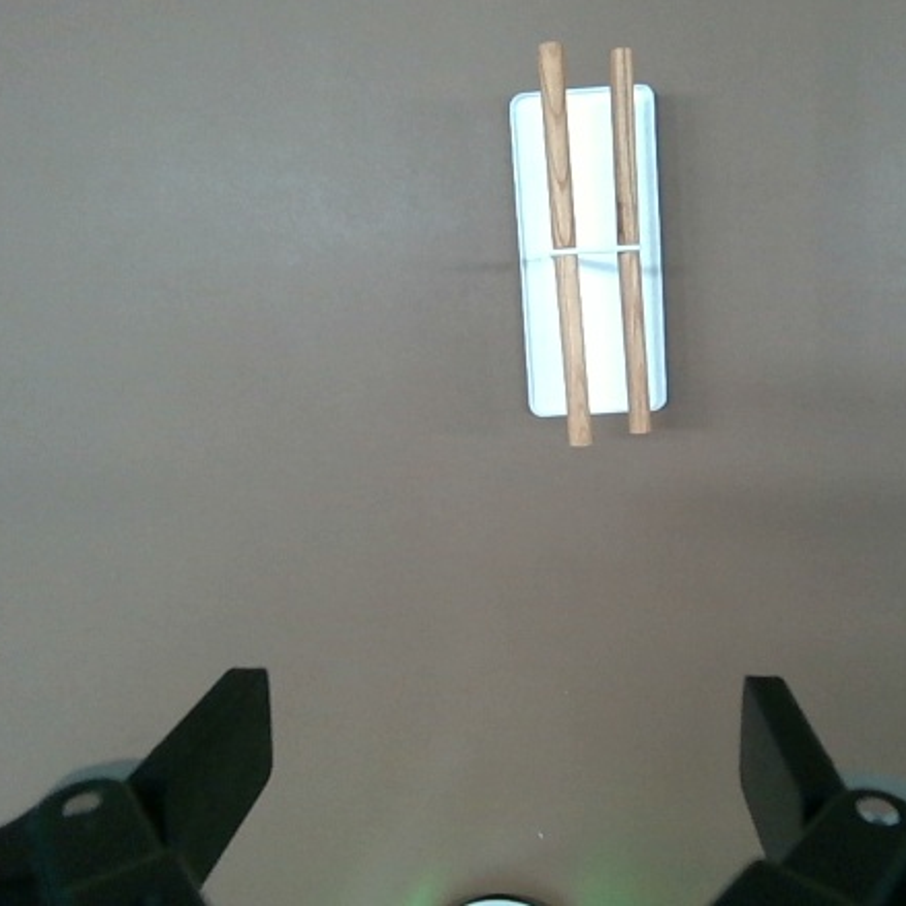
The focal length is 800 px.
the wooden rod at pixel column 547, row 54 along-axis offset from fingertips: 33 centimeters
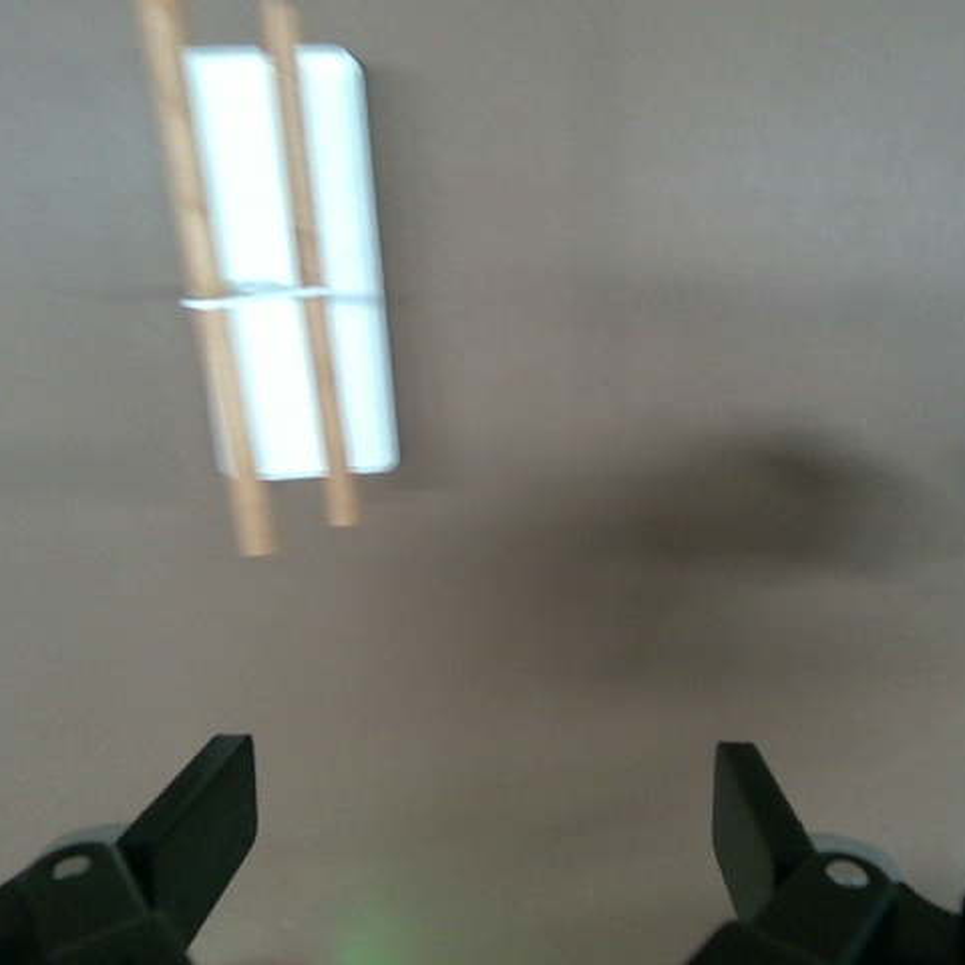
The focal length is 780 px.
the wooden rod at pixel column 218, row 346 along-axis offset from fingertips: 19 centimeters
